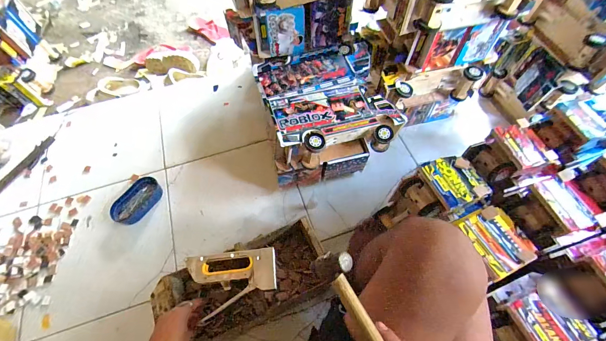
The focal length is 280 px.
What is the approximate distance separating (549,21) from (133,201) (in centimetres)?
127.6

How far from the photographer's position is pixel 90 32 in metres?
1.525

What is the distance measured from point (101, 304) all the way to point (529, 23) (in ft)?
4.667

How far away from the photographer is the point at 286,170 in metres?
0.747

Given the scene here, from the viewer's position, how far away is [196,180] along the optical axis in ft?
2.955

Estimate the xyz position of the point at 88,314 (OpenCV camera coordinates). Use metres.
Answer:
(-0.559, 0.374, 0.739)

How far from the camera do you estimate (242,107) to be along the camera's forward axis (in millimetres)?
1054

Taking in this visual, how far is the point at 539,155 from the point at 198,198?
0.861m

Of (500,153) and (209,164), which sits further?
(209,164)

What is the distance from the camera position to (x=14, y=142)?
1.001m

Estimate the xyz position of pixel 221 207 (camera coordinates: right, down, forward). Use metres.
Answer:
(-0.251, 0.114, 0.876)

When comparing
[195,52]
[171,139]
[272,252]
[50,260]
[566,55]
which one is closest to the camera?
[272,252]

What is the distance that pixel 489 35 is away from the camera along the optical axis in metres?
0.694

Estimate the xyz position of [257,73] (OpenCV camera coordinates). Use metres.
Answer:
(-0.118, -0.254, 0.741)

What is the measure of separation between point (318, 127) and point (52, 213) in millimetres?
856

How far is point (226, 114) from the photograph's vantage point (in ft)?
3.414

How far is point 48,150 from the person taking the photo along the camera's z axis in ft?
3.200

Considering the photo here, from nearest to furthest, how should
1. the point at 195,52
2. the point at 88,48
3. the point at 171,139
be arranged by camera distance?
the point at 171,139 < the point at 195,52 < the point at 88,48

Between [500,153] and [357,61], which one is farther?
[357,61]

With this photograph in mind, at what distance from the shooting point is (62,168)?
3.119ft

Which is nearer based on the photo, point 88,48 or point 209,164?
point 209,164

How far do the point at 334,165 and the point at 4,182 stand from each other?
1069 millimetres

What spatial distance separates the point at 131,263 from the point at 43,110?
97.5cm
